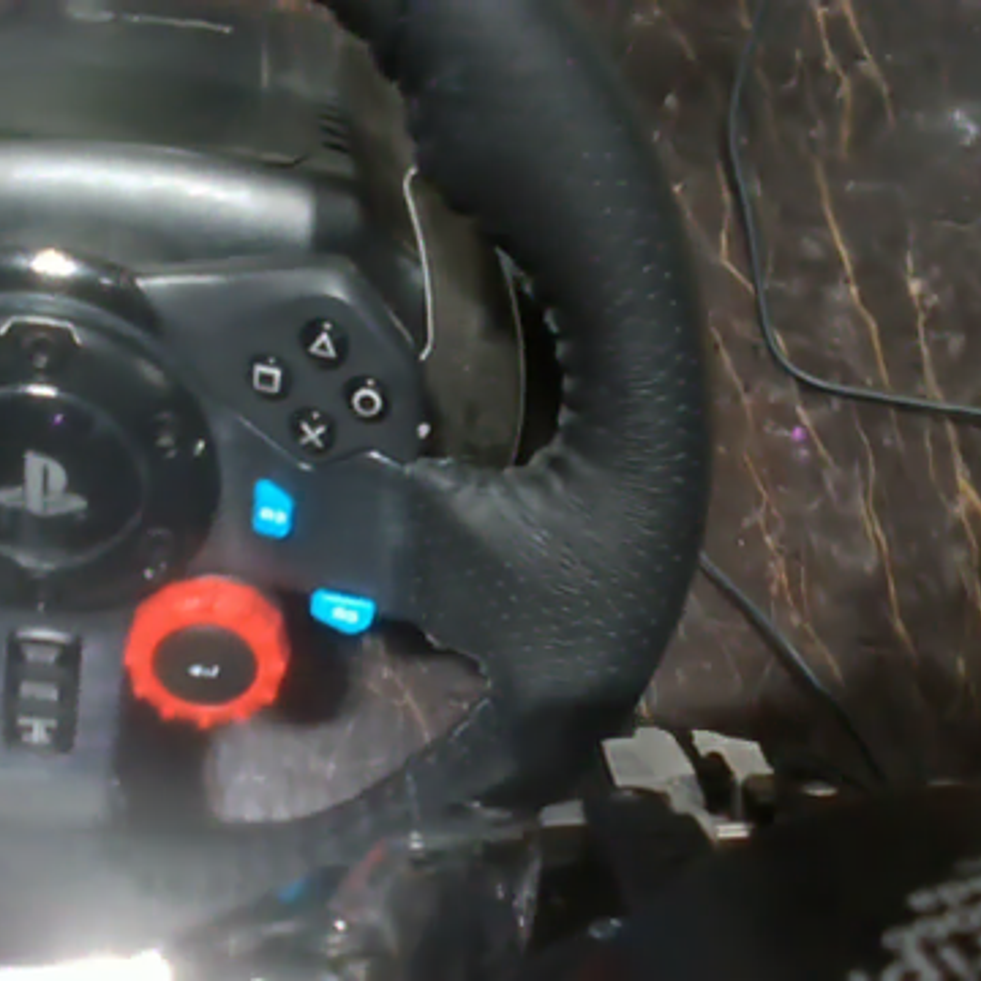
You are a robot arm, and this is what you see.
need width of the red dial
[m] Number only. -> 0.035
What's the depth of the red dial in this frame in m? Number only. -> 0.269
